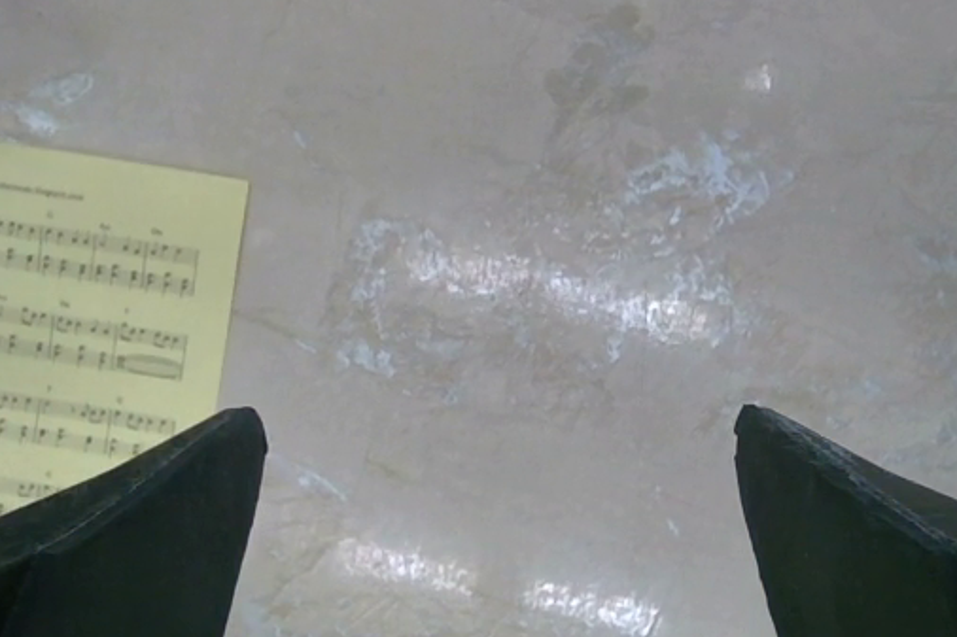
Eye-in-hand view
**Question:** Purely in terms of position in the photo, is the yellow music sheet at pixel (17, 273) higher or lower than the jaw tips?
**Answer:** higher

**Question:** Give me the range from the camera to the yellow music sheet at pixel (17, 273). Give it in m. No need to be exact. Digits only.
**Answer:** 0.40

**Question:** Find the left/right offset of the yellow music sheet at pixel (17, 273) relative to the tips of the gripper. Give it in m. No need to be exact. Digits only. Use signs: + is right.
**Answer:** -0.23

